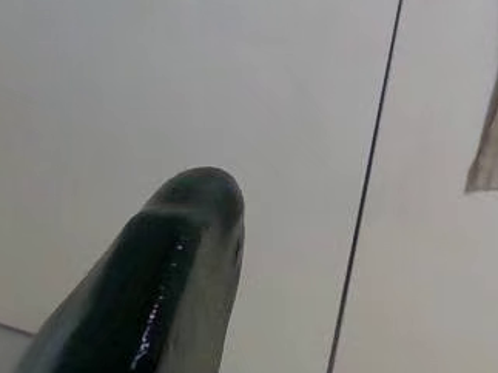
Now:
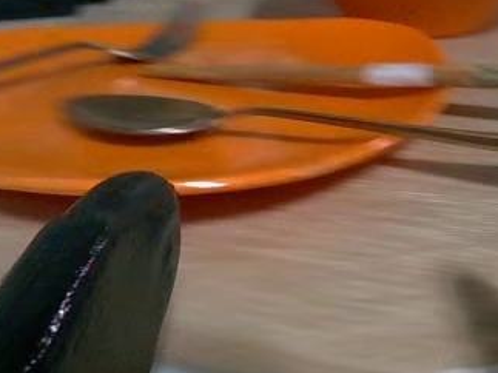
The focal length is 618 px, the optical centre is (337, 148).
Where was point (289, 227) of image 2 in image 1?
out of view
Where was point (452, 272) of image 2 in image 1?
out of view
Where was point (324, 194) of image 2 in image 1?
out of view
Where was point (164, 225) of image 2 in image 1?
on the gripper
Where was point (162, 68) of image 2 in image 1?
out of view
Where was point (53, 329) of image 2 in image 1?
on the gripper
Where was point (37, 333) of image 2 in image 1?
on the gripper
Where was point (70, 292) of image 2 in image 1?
on the gripper
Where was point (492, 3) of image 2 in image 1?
out of view
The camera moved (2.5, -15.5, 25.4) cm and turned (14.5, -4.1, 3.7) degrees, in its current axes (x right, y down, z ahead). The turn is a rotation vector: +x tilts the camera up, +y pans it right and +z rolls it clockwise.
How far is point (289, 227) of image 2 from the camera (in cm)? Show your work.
In image 1: out of view, so can't triangulate
Estimated depth ≈ 16.5 cm
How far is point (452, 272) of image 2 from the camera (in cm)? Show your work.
In image 1: out of view, so can't triangulate
Estimated depth ≈ 14.7 cm
